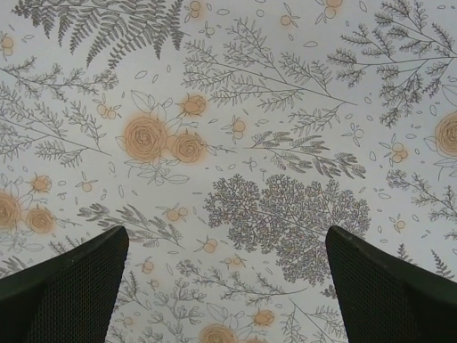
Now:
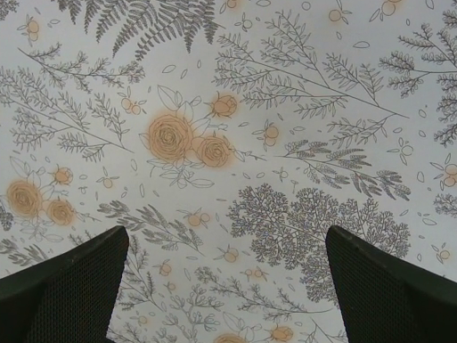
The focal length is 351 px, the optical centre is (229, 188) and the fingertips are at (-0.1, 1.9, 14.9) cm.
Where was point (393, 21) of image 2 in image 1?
[335, 23]
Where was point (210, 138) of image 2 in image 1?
[183, 136]
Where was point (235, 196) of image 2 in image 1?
[210, 188]
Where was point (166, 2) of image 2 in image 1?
[134, 15]
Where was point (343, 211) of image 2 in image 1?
[309, 193]
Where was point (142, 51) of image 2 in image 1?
[114, 60]
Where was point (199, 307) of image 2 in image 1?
[183, 301]
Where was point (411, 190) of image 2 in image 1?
[365, 168]
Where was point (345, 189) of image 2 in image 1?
[308, 173]
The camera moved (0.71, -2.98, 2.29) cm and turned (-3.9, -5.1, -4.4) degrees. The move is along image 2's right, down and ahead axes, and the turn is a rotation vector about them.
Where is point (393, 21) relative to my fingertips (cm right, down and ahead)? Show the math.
Same point in image 1: (335, 23)
Lens distortion: small
Without the rotation = (335, 23) rotated by (3.9, 5.1, 4.4) degrees = (389, -3)
Parallax in y = -3 - 21 = -24 px
Pixels from centre = -3 - 188 = -191 px
Depth = (focal length * move down - pixels from centre * move ahead) / parallax = (351 * (-2.98) - (-191) * 2.29) / (-24) = (-1045.98 - (-437.39)) / (-24) = -608.59 / (-24) = 25.4 cm
Right of the camera: about 12.1 cm
Down from the camera: about -12.3 cm
Offset = (right, down, depth) - fingertips = (12.1, -12.3, 25.4) - (-0.1, 1.9, 14.9) = (12.2, -14.2, 10.5) cm
Is that point where the fingertips would close? no
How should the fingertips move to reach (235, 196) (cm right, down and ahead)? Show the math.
Same point in image 1: (210, 188)
Lens distortion: small
Without the rotation = (210, 188) rotated by (3.9, 5.1, 4.4) degrees = (242, 164)
Parallax in y = 164 - 196 = -32 px
Pixels from centre = 164 - 188 = -24 px
Depth = (focal length * move down - pixels from centre * move ahead) / parallax = (351 * (-2.98) - (-24) * 2.29) / (-32) = (-1045.98 - (-54.96)) / (-32) = -991.02 / (-32) = 31.0 cm
Right of the camera = (x - centre x) * depth / focal length = (235 - 229) * 31.0 / 351 = 0.5 cm
Down from the camera = (y - centre y) * depth / focal length = (196 - 188) * 31.0 / 351 = 0.7 cm
Offset = (right, down, depth) - fingertips = (0.5, 0.7, 31.0) - (-0.1, 1.9, 14.9) = (0.6, -1.2, 16.1) cm
Is that point where the fingertips would close? no
